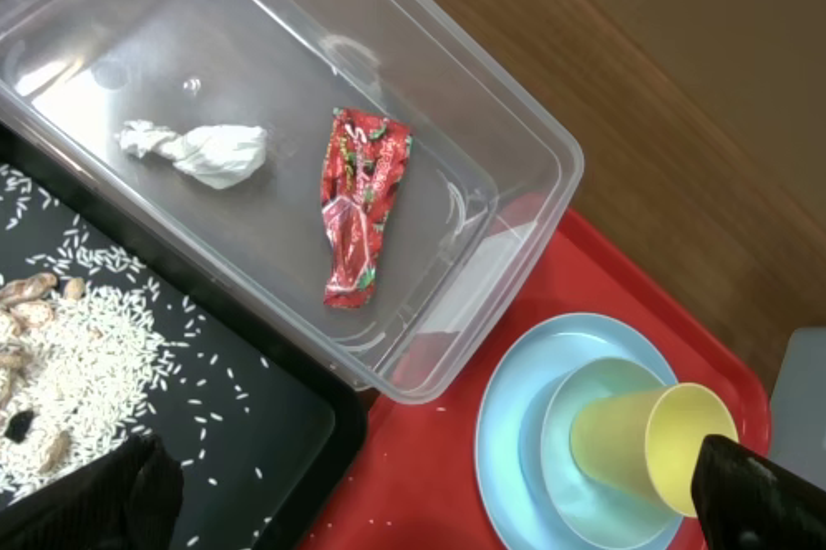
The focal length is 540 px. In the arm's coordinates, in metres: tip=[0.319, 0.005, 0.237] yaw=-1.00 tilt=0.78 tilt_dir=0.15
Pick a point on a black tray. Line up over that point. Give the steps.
Black tray: pixel (297, 436)
Spot straight below the gripper: (279, 421)
Offset right in the image ≈ 0.011 m
Offset up in the image ≈ -0.008 m
Image right, in the arm's axes = (cos(yaw), sin(yaw)) = (cos(-1.00), sin(-1.00)) = (0.540, -0.841)
Image up, in the arm's axes = (-sin(yaw), cos(yaw)) = (0.841, 0.540)
Move = offset right × image right + offset up × image up = 0.011 × (0.540, -0.841) + (-0.008) × (0.841, 0.540) = (-0.001, -0.014) m
Target = tip + move = (0.319, 0.005) + (-0.001, -0.014) = (0.318, -0.009) m
Length of the move = √((-0.001)² + (-0.014)²) = 0.014 m
Lined up already (within 0.02 m)? 0.014 < 0.02, so yes
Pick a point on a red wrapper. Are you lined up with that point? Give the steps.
Red wrapper: pixel (367, 153)
Spot straight below the gripper: (279, 421)
Offset right in the image ≈ 0.042 m
Offset up in the image ≈ 0.173 m
Image right, in the arm's axes = (cos(yaw), sin(yaw)) = (cos(-1.00), sin(-1.00)) = (0.540, -0.841)
Image up, in the arm's axes = (-sin(yaw), cos(yaw)) = (0.841, 0.540)
Move = offset right × image right + offset up × image up = 0.042 × (0.540, -0.841) + 0.173 × (0.841, 0.540) = (0.168, 0.058) m
Target = tip + move = (0.319, 0.005) + (0.168, 0.058) = (0.487, 0.063) m
Length of the move = √(0.168² + 0.058²) = 0.178 m
Lined up (within 0.02 m)? 0.178 ≥ 0.02, so no
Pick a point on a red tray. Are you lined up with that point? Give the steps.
Red tray: pixel (405, 519)
Spot straight below the gripper: (279, 421)
Offset right in the image ≈ 0.081 m
Offset up in the image ≈ -0.059 m
Image right, in the arm's axes = (cos(yaw), sin(yaw)) = (cos(-1.00), sin(-1.00)) = (0.540, -0.841)
Image up, in the arm's axes = (-sin(yaw), cos(yaw)) = (0.841, 0.540)
Move = offset right × image right + offset up × image up = 0.081 × (0.540, -0.841) + (-0.059) × (0.841, 0.540) = (-0.006, -0.100) m
Target = tip + move = (0.319, 0.005) + (-0.006, -0.100) = (0.313, -0.095) m
Length of the move = √((-0.006)² + (-0.100)²) = 0.100 m
Lined up (within 0.02 m)? 0.100 ≥ 0.02, so no
